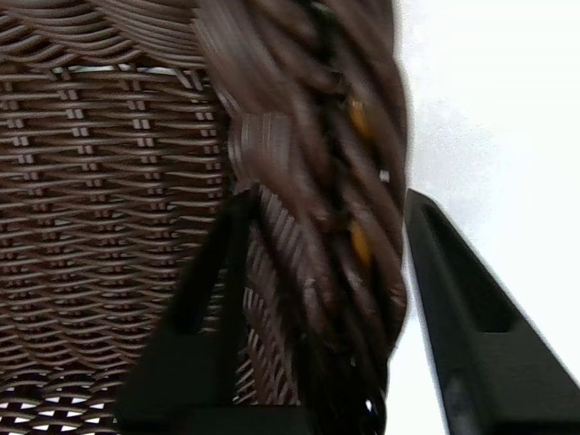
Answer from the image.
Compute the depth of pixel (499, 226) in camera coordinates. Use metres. About 0.19 metres
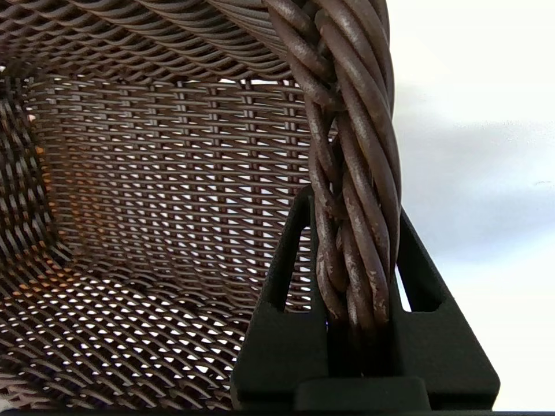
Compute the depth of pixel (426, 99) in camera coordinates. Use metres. About 0.30 metres
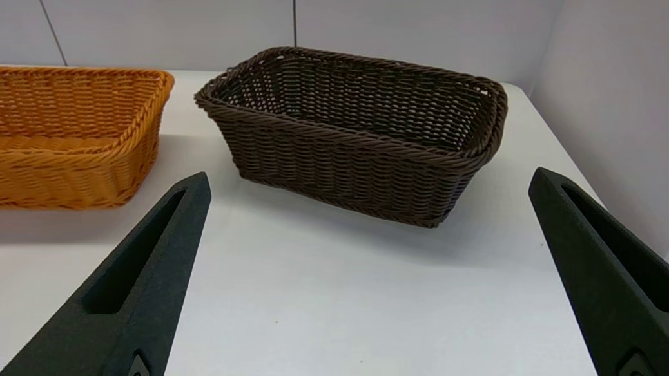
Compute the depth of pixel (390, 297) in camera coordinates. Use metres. About 0.32 metres
